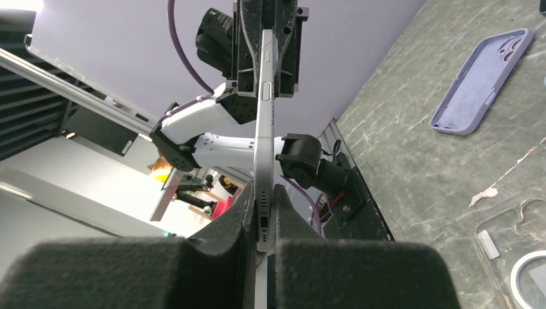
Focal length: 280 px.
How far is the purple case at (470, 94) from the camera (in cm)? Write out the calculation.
True size ≈ 16.2 cm
Edge pixels: (447, 132), (510, 31)
Size in pixels = √((510 - 447)² + (132 - 31)²) = 119 px
Distance = focal length × true size / size in pixels = 280 × 16.2 / 119 = 38.1 cm
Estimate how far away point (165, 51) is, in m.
0.78
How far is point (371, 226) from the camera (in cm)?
44.4
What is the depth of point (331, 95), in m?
0.79
